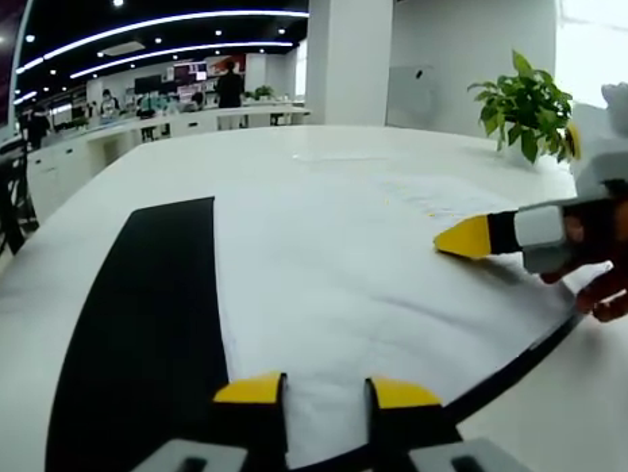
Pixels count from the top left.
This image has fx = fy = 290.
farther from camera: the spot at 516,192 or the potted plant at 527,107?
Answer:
the potted plant at 527,107
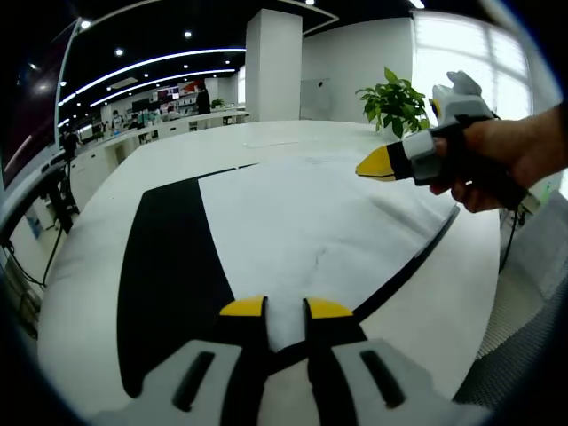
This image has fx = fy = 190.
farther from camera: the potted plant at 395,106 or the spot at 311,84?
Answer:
the spot at 311,84
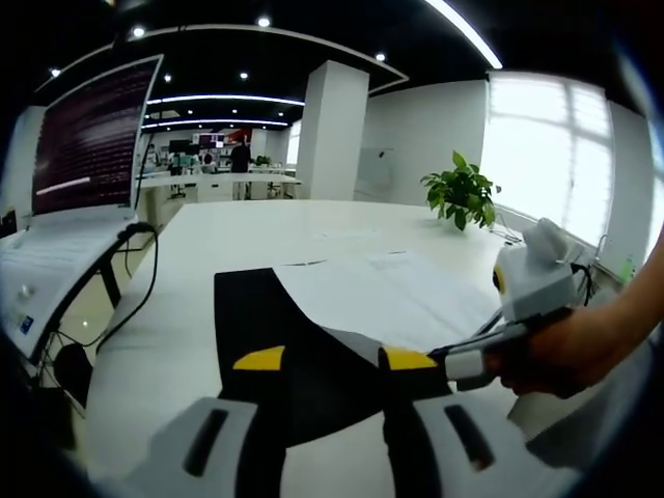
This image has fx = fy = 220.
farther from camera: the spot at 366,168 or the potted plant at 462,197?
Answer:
the spot at 366,168
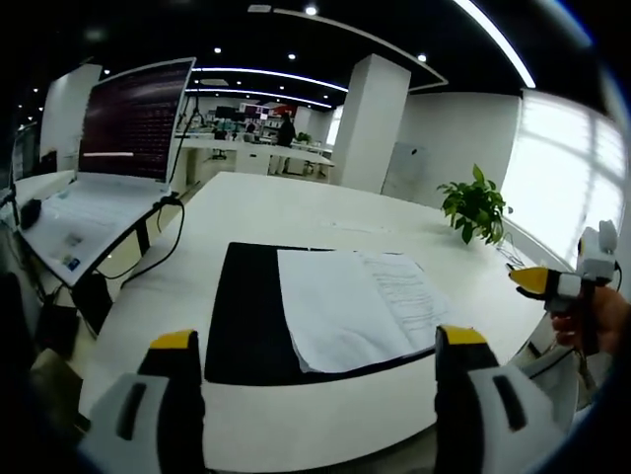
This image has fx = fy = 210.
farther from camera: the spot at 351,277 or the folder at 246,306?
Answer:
the spot at 351,277
